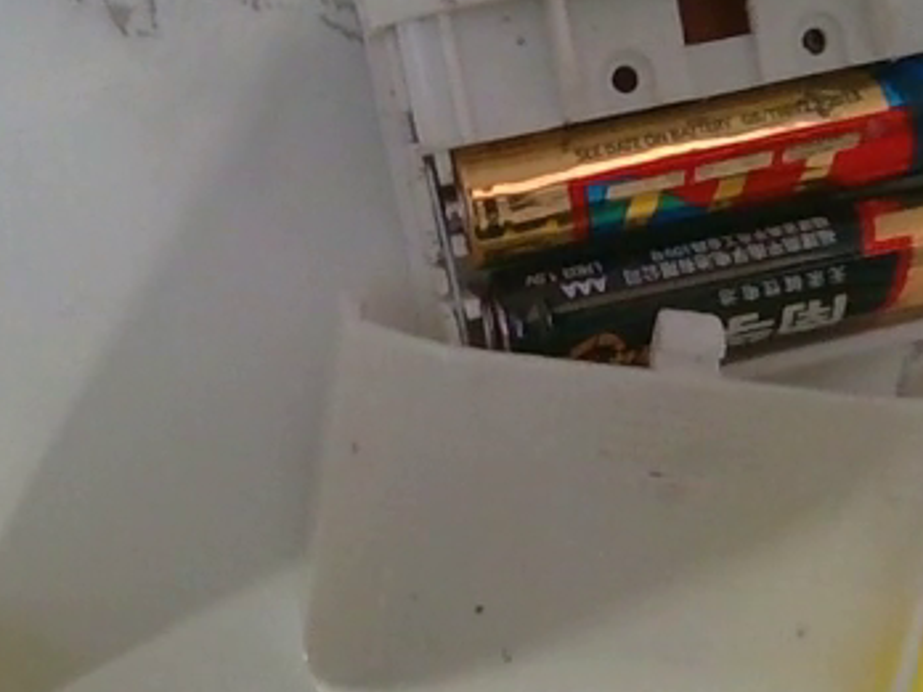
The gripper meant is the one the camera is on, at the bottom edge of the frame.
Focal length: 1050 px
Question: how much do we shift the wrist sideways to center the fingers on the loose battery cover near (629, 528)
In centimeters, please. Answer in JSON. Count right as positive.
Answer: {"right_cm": 1.5}

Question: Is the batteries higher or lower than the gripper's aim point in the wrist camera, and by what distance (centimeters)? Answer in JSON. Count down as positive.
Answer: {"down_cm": -4.2}

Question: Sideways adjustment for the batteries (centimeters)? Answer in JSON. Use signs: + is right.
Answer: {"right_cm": 2.3}

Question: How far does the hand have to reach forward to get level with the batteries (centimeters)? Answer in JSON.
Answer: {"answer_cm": 0.8}

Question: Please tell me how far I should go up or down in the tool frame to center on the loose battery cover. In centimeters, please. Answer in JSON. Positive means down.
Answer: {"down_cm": -1.9}

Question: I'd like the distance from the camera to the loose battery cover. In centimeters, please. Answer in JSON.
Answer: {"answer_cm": 8.0}

